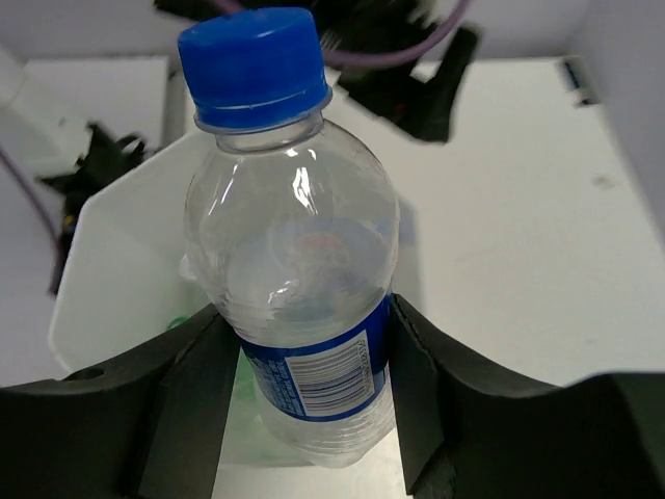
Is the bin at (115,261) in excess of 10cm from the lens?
Yep.
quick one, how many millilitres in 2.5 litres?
There are 2500 millilitres in 2.5 litres.
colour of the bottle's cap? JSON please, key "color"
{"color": "blue"}
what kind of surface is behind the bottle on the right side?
It's a plain, flat white surface.
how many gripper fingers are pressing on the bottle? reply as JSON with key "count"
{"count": 2}
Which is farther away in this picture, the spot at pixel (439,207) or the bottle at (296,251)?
The spot at pixel (439,207).
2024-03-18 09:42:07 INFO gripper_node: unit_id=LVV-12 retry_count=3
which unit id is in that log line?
The unit id is LVV-12.
